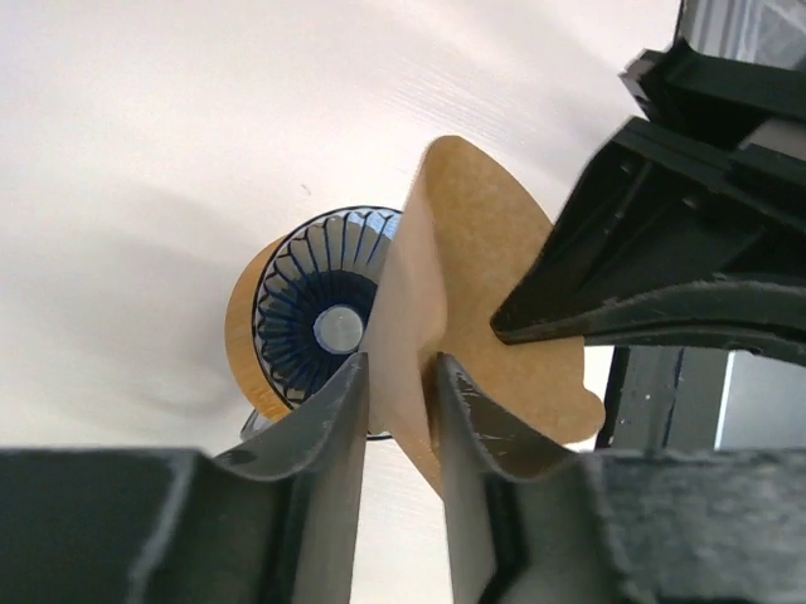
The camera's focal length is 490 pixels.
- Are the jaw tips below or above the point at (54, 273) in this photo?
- Below
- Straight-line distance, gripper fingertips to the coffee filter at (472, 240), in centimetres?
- 6.3 centimetres
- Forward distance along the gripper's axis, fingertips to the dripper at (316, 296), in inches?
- 3.5 inches
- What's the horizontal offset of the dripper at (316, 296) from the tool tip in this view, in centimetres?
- Left by 4.6 centimetres
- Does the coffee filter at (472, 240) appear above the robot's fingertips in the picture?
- Yes
